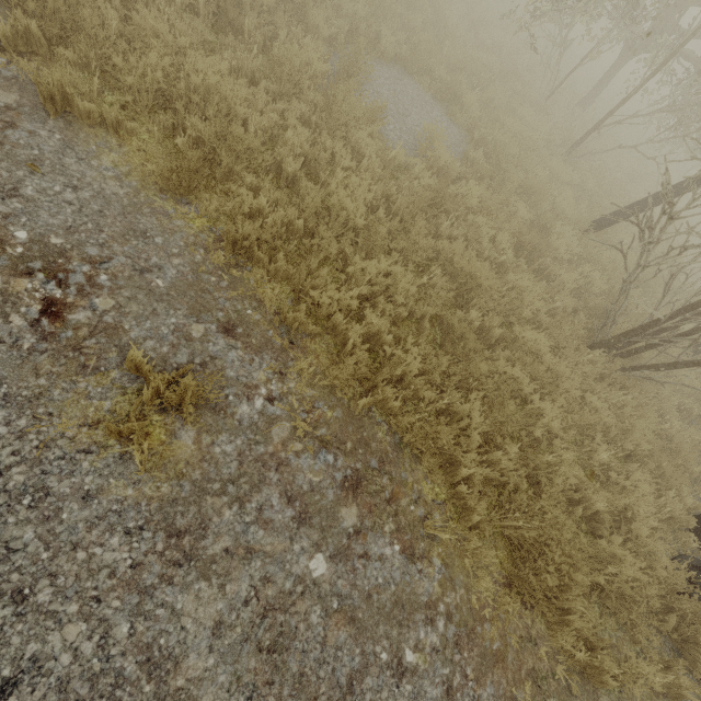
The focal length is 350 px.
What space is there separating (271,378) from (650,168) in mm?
20305

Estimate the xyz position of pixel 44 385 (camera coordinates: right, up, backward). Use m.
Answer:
(-2.16, -0.24, -2.48)

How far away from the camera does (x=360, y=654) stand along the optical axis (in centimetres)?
267

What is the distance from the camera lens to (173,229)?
350 centimetres

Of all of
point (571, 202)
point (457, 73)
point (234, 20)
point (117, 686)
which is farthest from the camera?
point (457, 73)

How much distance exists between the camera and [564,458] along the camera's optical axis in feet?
13.3

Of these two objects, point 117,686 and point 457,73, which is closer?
point 117,686

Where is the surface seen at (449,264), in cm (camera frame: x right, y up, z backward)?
(140, 121, -495)

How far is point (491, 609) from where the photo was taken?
3266mm

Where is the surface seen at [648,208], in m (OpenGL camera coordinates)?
(4.07, 1.93, -4.78)

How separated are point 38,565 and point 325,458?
200cm

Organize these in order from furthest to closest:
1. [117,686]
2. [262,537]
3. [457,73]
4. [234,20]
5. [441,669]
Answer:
[457,73] → [234,20] → [441,669] → [262,537] → [117,686]

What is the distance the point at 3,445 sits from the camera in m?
2.25

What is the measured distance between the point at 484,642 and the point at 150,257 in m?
4.65

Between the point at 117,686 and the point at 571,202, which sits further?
the point at 571,202

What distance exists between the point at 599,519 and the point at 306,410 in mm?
3878

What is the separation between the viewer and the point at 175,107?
4102 mm

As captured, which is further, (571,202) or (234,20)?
(571,202)

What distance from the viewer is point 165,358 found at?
2.94 meters

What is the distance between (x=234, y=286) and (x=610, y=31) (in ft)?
41.1

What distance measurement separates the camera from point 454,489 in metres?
3.70

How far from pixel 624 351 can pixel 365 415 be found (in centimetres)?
531

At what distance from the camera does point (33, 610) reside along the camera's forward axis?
2006 millimetres
